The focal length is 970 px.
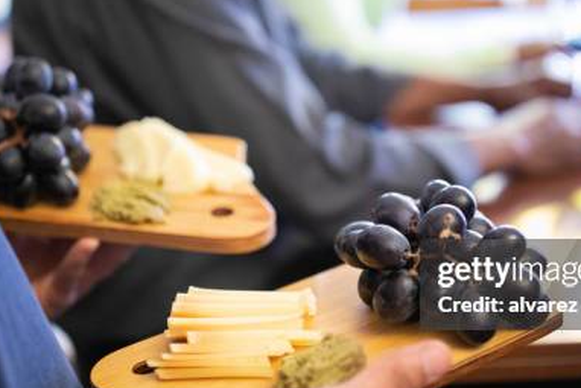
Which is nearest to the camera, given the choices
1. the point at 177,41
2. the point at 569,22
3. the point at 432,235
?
the point at 432,235

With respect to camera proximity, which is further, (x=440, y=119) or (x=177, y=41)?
(x=440, y=119)

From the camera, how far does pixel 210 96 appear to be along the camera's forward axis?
1128mm

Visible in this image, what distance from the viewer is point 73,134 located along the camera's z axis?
2.74 ft

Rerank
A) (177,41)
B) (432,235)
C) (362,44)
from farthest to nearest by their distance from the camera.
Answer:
(362,44), (177,41), (432,235)

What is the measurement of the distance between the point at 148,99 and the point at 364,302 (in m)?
0.58

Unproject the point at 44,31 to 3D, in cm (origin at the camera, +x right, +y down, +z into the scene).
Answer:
(-29, -19, 115)

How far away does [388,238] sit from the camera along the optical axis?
57cm

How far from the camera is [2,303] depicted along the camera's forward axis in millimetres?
524

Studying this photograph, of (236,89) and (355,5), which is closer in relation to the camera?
(236,89)

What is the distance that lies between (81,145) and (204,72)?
0.31 meters

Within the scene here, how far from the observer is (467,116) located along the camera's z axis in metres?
1.71

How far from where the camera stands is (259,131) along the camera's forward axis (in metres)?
1.15

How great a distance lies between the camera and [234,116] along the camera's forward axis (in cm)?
114

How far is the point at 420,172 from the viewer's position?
1257 mm

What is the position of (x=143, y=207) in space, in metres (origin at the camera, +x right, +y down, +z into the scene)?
(-0.12, 0.01, 0.77)

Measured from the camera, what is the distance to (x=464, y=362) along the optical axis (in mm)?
548

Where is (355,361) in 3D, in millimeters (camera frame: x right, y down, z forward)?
(37, 95, 548)

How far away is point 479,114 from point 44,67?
3.37 feet

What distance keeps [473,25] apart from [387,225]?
5.07ft

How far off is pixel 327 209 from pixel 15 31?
1.41ft

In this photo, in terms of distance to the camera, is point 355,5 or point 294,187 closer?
point 294,187

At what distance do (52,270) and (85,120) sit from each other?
16cm
